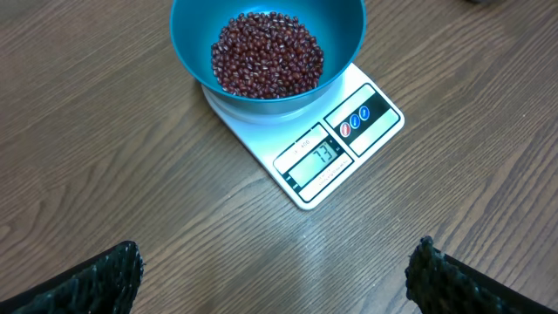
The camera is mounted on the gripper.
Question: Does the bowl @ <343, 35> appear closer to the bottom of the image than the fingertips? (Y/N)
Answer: N

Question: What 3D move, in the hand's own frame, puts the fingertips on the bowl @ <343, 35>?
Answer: 6.1 cm to the right, 5.9 cm up and 22.4 cm forward

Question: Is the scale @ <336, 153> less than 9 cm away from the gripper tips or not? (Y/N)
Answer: N

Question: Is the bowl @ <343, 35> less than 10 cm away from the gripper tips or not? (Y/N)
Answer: N

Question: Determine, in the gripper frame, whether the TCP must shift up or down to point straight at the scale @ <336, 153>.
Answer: down

